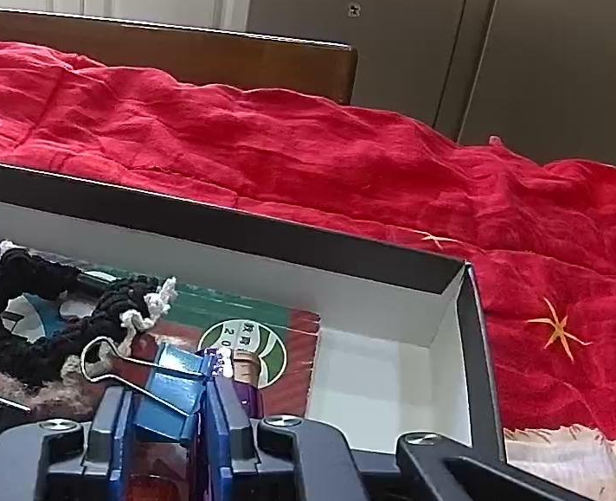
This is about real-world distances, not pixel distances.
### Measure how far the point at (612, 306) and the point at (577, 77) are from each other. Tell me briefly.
102.7 cm

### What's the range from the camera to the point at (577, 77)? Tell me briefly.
About 116.0 cm.

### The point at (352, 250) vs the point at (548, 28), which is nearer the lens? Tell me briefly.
The point at (352, 250).

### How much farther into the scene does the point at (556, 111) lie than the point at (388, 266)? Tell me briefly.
97.4 cm behind.

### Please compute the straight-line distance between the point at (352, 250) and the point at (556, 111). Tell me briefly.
112.4 cm or so.

